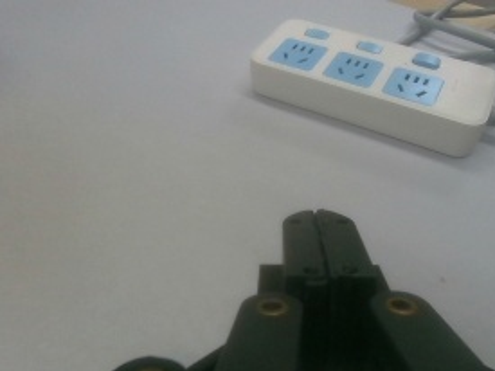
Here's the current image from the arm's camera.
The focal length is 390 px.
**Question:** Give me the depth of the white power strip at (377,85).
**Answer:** 257 mm

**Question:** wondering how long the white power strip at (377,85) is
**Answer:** 160 mm

